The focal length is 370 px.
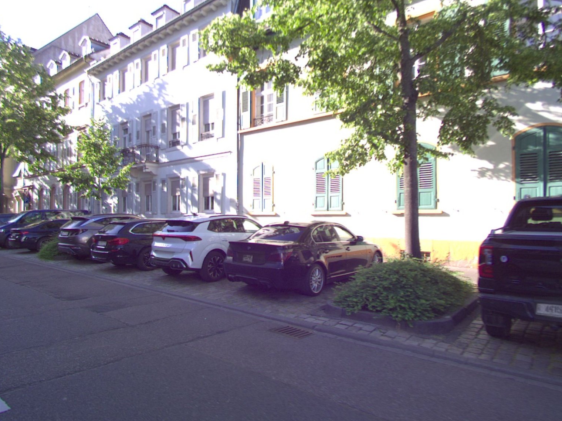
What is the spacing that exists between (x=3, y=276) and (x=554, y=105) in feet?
48.2

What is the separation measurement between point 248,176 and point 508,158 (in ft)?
31.2

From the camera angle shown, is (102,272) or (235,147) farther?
(235,147)

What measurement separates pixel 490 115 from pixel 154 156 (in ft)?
55.9

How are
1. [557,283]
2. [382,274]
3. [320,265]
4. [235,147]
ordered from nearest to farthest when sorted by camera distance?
1. [557,283]
2. [320,265]
3. [382,274]
4. [235,147]

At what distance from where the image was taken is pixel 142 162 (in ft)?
64.7

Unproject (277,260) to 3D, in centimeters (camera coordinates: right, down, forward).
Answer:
(-6, 89, 674)

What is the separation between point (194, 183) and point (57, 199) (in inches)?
681

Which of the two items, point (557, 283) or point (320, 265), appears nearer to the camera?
point (557, 283)

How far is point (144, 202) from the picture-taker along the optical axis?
21.5m

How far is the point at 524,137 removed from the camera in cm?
1012

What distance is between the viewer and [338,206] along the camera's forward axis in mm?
13399

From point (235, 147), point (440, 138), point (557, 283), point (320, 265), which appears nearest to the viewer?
point (557, 283)

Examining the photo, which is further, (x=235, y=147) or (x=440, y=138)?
(x=235, y=147)

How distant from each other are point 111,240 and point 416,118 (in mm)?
8134

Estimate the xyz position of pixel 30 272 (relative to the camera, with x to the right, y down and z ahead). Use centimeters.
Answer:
(-706, 170, 997)

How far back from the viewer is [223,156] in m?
17.0

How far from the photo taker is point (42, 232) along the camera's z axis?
15.2m

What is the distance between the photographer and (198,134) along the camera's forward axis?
59.8 ft

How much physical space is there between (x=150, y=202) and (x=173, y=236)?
13731mm

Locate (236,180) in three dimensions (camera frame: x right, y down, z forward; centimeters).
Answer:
(-203, -129, 1647)

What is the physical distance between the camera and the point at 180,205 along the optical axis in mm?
18926

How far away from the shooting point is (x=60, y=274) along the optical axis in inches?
380
